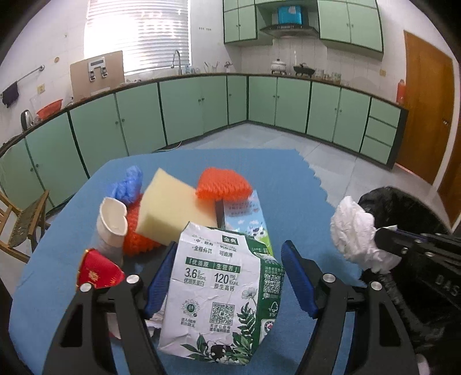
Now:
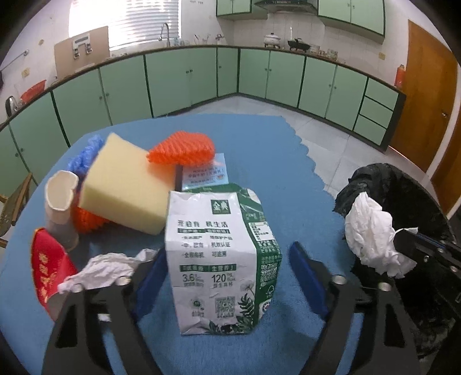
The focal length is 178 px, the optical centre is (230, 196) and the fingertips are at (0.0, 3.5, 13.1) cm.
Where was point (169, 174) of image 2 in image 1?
[211, 207]
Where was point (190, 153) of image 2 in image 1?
[233, 191]
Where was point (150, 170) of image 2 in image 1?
[196, 203]
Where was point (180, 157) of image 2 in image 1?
[224, 194]
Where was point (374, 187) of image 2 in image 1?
[377, 208]
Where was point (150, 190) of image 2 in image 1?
[199, 220]
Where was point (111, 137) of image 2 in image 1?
[158, 172]
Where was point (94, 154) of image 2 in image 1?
[137, 184]
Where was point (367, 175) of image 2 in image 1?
[371, 201]
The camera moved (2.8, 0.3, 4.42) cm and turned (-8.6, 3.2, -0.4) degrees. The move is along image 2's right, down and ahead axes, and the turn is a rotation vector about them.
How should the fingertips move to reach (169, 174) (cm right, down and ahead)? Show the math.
Same point in image 1: (211, 207)
Lens distortion: too large to triangulate
Depth: about 18.1 cm
Right of the camera: about -6.5 cm
Down from the camera: about -2.3 cm
Offset = (right, down, depth) - fingertips = (-6.5, -2.3, 18.1) - (0.0, 3.5, 13.1) = (-6.5, -5.8, 5.0) cm
Between the fingers? no
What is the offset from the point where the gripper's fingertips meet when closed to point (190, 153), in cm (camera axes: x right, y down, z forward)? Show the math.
Same point in image 1: (233, 191)
Lens distortion: too large to triangulate
Depth: about 16.0 cm
Right of the camera: about -3.7 cm
Down from the camera: about -4.1 cm
Offset = (right, down, depth) - fingertips = (-3.7, -4.1, 16.0) - (0.0, 3.5, 13.1) = (-3.7, -7.6, 2.9) cm
Between the fingers? no
